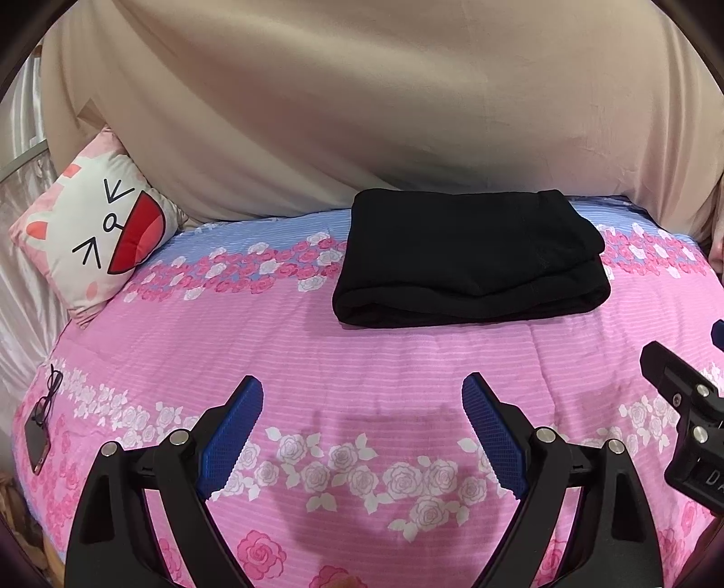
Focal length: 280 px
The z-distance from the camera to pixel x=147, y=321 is 32.8 centimetres.
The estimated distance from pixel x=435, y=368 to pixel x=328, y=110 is 31.1 centimetres.
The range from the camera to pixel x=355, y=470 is 16.5 centimetres.
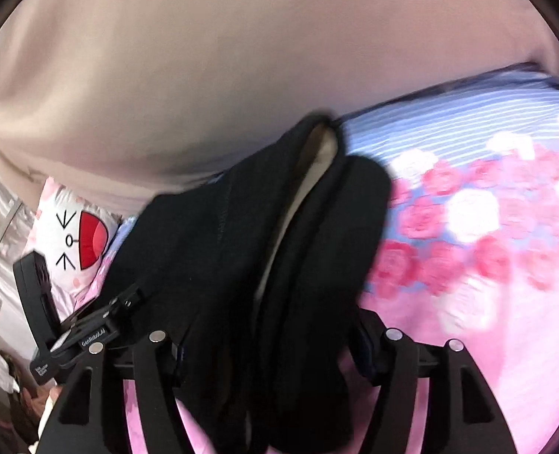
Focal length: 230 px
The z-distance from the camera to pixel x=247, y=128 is 18.5 centimetres.
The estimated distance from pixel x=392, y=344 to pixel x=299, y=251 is 7.0 centimetres.
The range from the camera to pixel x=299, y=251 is 12.3 centimetres.
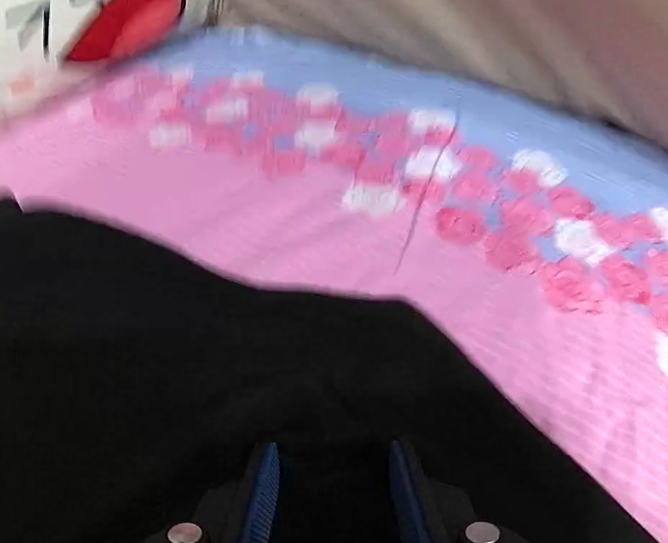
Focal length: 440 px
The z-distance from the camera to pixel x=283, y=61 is 42.5 centimetres.
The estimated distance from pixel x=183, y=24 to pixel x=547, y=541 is 62.5 centimetres.
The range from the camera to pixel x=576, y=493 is 11.0 centimetres.
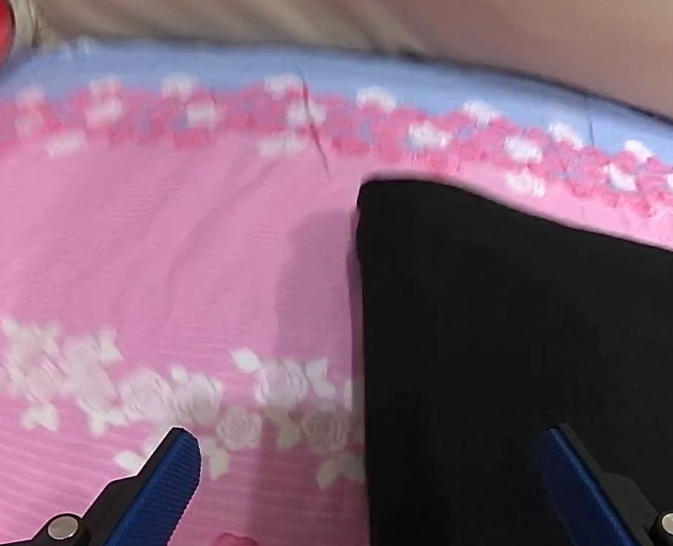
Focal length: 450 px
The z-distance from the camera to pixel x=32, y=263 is 23.4 centimetres.
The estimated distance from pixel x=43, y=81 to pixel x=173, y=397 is 45.8 centimetres.
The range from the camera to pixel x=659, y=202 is 33.8 centimetres.
